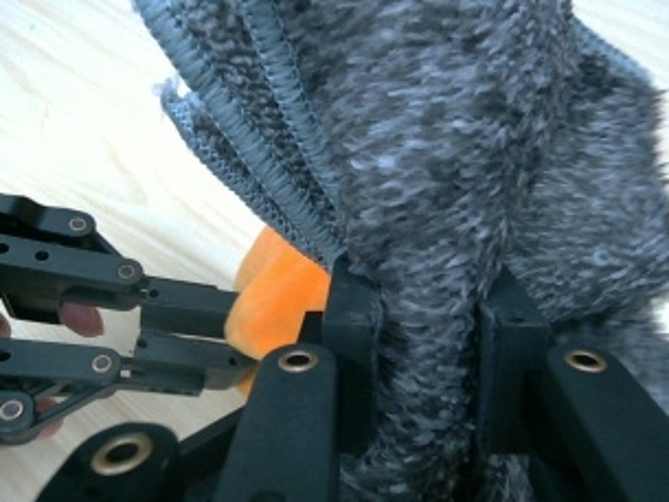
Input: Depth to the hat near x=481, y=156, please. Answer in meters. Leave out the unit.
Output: 0.074
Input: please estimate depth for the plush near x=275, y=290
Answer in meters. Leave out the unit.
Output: 0.142
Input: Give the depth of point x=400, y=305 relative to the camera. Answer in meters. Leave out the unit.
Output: 0.080
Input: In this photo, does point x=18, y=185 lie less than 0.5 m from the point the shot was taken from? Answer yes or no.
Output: Yes
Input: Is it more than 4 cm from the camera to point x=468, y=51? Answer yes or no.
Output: Yes
